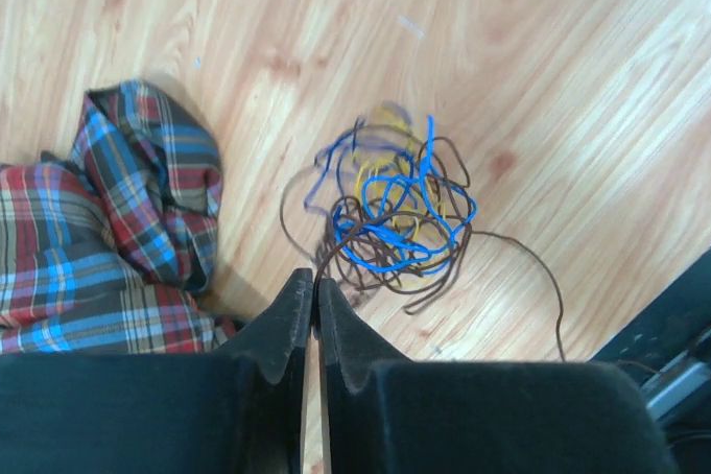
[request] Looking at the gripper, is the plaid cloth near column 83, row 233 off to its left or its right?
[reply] From the hand's current position, the plaid cloth is to the left.
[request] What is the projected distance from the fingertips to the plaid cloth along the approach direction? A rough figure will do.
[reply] The forward offset of the plaid cloth from the gripper's fingertips along the tool axis is 5 inches.
